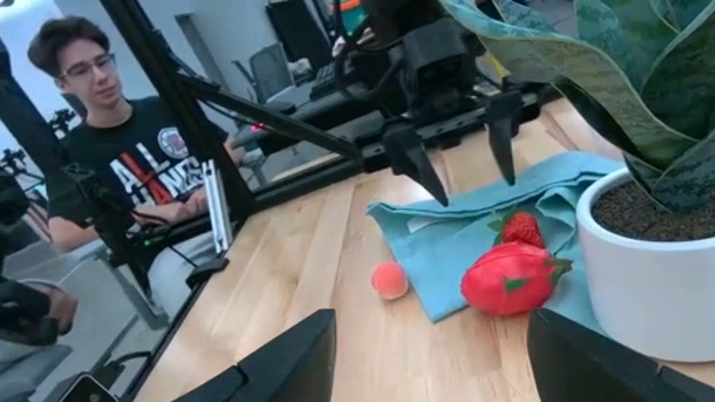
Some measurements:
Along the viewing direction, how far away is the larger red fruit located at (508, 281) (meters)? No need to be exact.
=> The distance from the camera to the larger red fruit located at (508, 281) is 0.29 meters.
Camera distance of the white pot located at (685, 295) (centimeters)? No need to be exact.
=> Looking through the camera, the white pot located at (685, 295) is about 21 centimeters away.
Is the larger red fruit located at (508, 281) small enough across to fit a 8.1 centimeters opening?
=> Yes.
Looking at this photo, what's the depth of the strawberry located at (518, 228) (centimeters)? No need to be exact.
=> Seen from the camera, the strawberry located at (518, 228) lies at a depth of 36 centimeters.
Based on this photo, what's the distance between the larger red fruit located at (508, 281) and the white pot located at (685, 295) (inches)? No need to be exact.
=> distance from the larger red fruit located at (508, 281) to the white pot located at (685, 295) is roughly 4 inches
